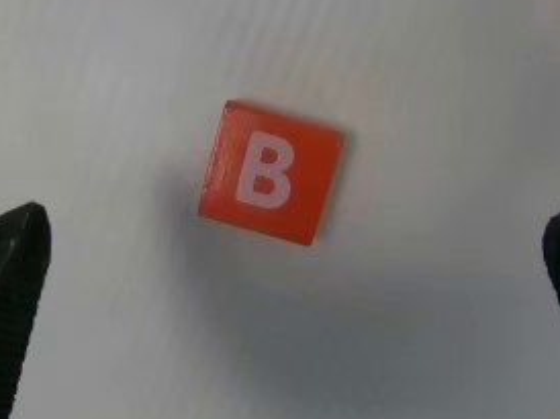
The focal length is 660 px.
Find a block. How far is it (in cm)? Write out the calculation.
Pixel: (274, 162)
Endpoints: (212, 156), (328, 190)
Apparent size = sqrt((328 - 212)^2 + (190 - 156)^2) = 121 px
Actual size: about 2.9 cm
Depth = focal length * actual size / apparent size = 660 * 2.9 / 121 = 15.8 cm
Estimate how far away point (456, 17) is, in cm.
16.3
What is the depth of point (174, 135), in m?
0.17
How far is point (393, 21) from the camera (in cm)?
16.4
